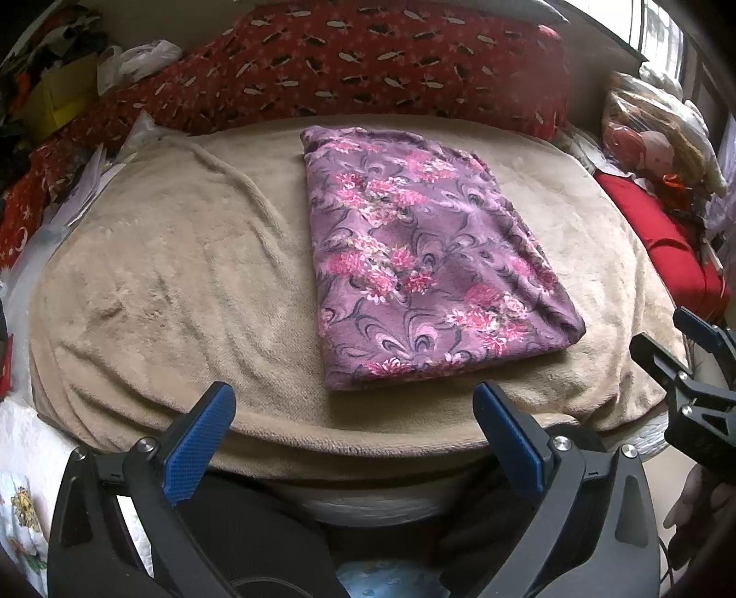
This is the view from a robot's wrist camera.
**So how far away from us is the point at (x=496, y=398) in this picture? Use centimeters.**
8.9 cm.

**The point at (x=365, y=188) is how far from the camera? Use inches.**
9.4 in or so.

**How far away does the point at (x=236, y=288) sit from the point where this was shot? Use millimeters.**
It's about 214 mm away.

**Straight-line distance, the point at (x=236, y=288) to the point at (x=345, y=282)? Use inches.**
Roughly 3.8 in in a straight line.

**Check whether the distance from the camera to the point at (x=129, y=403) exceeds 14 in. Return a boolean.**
false

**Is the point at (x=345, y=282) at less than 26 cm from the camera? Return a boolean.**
true

